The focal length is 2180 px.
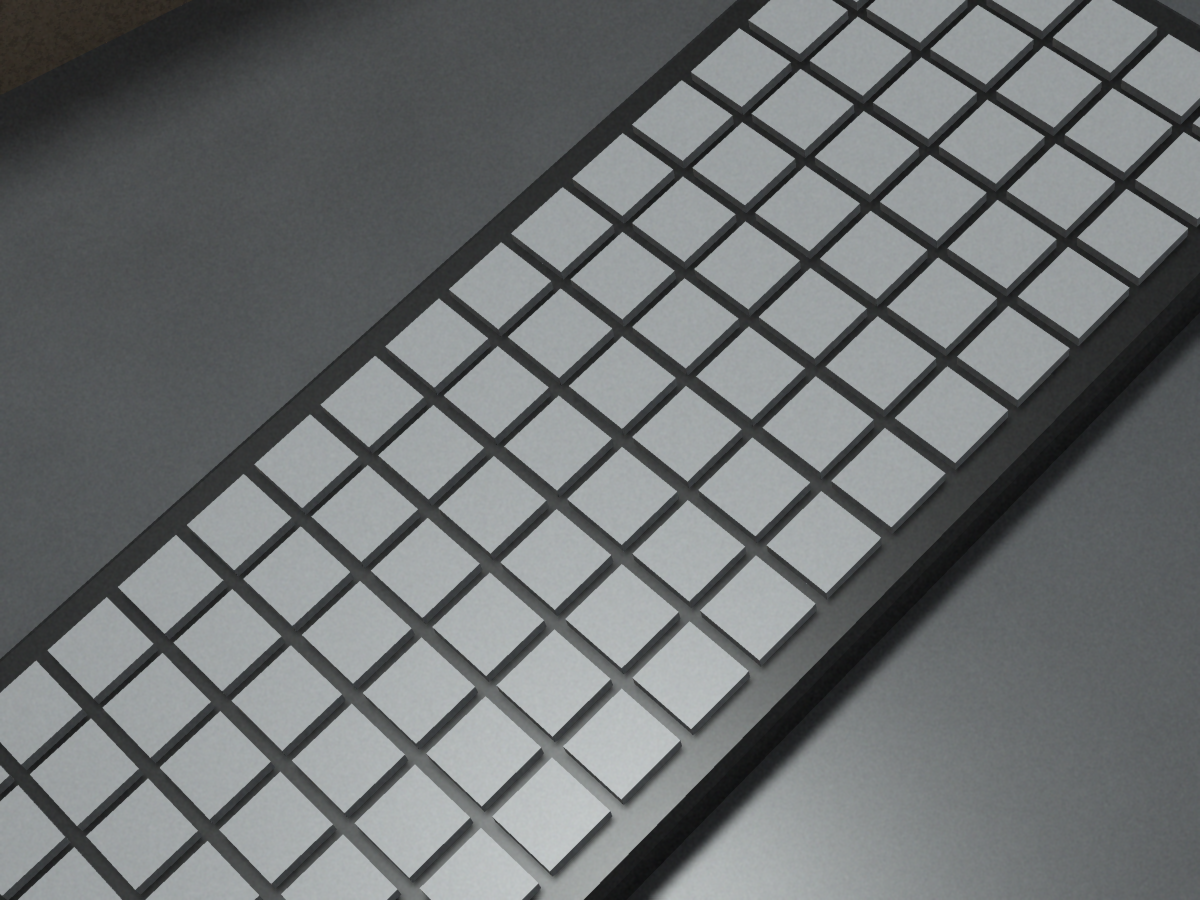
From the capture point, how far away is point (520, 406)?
457 mm

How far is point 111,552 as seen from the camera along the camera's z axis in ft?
1.56

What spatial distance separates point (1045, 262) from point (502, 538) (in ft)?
0.42

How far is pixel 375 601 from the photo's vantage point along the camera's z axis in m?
0.44

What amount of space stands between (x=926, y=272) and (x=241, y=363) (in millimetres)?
155

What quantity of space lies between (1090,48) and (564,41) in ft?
0.41

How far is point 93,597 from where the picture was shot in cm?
45.4

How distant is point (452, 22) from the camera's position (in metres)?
0.53

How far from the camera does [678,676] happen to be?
422 millimetres

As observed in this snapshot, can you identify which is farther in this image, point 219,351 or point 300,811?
point 219,351

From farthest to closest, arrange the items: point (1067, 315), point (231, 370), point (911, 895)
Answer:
point (231, 370)
point (1067, 315)
point (911, 895)

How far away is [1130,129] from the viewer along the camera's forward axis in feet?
1.53

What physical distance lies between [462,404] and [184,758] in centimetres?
9.3

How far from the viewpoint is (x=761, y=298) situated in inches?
18.17

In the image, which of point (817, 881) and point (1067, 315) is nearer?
point (817, 881)

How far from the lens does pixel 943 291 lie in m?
0.46

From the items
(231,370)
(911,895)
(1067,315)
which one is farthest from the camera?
(231,370)

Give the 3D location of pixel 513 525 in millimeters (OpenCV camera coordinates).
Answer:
(-18, 15, 444)

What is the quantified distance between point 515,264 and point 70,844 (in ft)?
0.50

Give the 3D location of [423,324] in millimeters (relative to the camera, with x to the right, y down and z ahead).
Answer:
(-38, -27, 471)

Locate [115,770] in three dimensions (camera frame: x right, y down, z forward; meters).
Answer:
(-0.096, 0.063, 0.431)

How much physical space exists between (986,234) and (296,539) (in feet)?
0.52

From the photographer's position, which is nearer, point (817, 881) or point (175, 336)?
point (817, 881)
